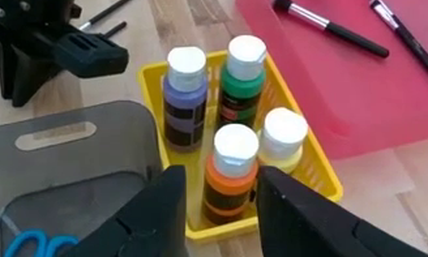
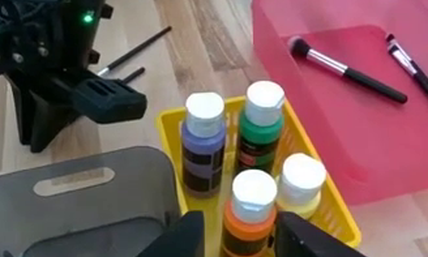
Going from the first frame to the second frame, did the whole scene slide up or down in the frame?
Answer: Down.
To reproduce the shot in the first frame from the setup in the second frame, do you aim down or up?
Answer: Down.
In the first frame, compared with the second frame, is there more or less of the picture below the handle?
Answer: More.
